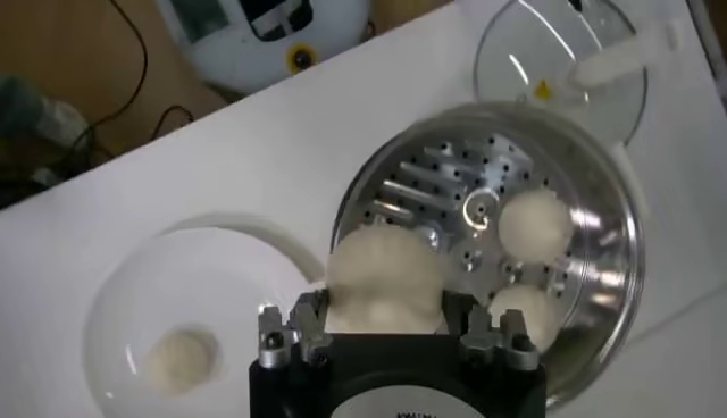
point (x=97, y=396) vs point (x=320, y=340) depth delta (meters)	0.34
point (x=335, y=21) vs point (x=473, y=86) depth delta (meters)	0.46
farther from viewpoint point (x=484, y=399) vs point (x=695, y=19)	point (x=695, y=19)
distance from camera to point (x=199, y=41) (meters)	0.99
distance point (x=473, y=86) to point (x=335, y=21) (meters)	0.62
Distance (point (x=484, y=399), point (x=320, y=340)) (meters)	0.06
